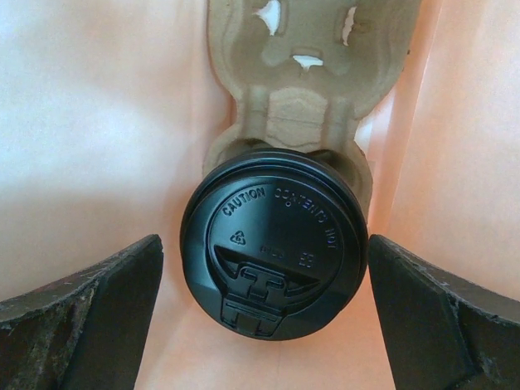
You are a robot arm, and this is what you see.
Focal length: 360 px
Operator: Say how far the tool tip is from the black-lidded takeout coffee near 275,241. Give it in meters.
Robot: 0.005
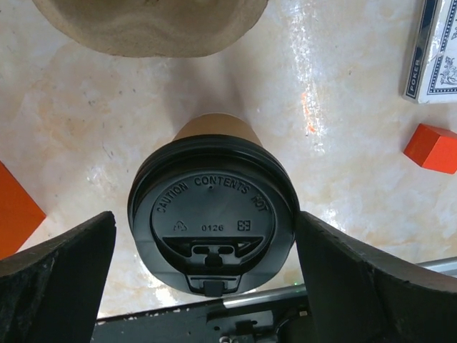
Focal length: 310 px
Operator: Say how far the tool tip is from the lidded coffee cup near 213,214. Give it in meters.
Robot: 0.010
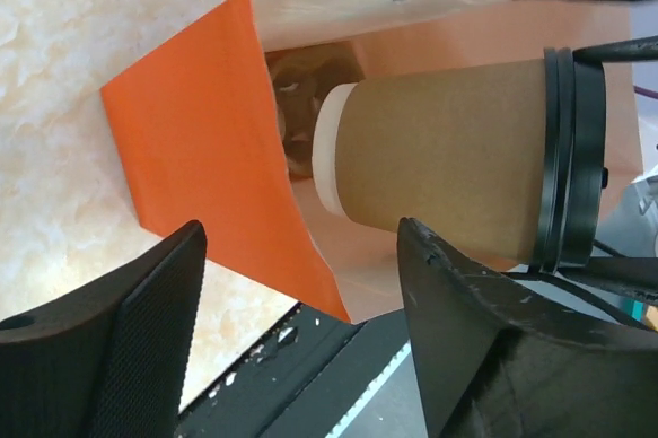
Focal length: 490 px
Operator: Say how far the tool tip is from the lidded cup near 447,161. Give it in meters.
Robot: 0.061
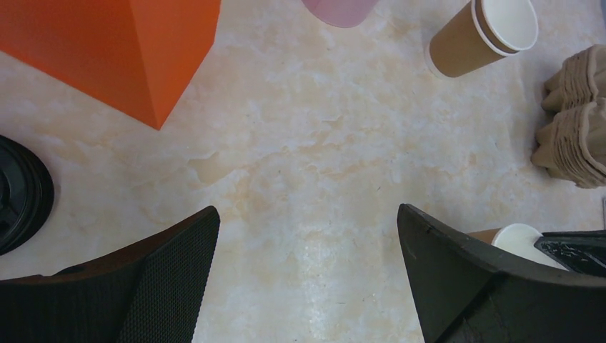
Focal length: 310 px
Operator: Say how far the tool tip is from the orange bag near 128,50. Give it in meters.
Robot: 0.128
